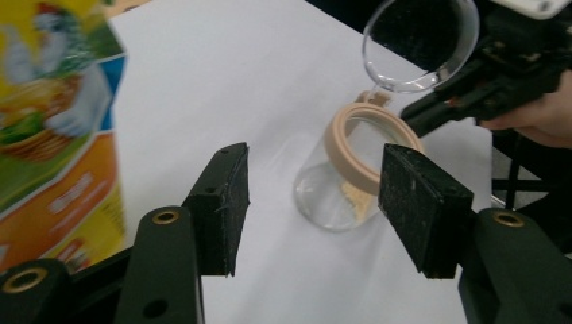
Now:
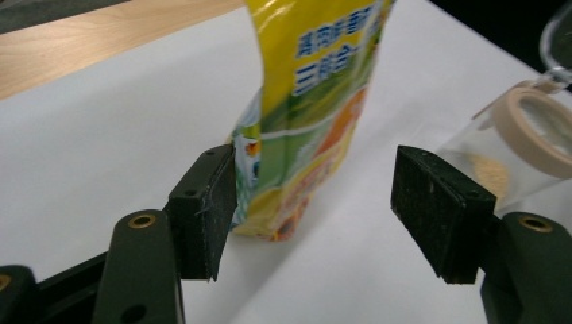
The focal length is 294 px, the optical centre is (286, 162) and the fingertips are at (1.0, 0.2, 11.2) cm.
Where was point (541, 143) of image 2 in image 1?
[358, 166]
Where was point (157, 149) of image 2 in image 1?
out of view
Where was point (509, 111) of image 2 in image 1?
[334, 134]
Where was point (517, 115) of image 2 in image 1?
[340, 138]
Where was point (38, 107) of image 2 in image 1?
out of view
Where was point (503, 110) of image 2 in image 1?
[331, 132]
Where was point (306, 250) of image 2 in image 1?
out of view
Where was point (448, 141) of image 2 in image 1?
[308, 158]
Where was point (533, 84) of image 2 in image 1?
[369, 95]
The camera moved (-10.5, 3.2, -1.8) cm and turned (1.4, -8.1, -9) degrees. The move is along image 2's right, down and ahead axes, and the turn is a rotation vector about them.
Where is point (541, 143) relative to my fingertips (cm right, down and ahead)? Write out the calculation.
Same point in image 1: (358, 166)
Lens distortion: small
Without the rotation = (358, 166) rotated by (-1.4, 8.1, 9) degrees = (402, 189)
Parallax in x = 402 − 541 = -139 px
Pixels from centre = 402 − 286 = 116 px
Depth = (focal length × move right − pixels from centre × move ahead) ÷ parallax = (294 × (-10.5) − 116 × (-1.8)) ÷ (-139) = (-3087 − (-208.8)) ÷ (-139) = -2878.2 ÷ (-139) = 20.7 cm
Right of the camera ≈ 18.2 cm
Down from the camera ≈ -1.3 cm
Offset = (right, down, depth) − fingertips = (18.2, -1.3, 20.7) − (1.0, 0.2, 11.2) = (17.2, -1.5, 9.5) cm
Between the fingers? no
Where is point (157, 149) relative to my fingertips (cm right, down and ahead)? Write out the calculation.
Same point in image 1: out of view, so can't triangulate
Depth by eye ≈ 22.6 cm
Right of the camera = (x − centre x) × depth ÷ focal length = (157 − 286) × 22.6 ÷ 294 = -9.9 cm
Down from the camera = (y − centre y) × depth ÷ focal length = (149 − 162) × 22.6 ÷ 294 = -1.0 cm
Offset = (right, down, depth) − fingertips = (-9.9, -1.0, 22.6) − (1.0, 0.2, 11.2) = (-10.9, -1.2, 11.4) cm
Between the fingers? no
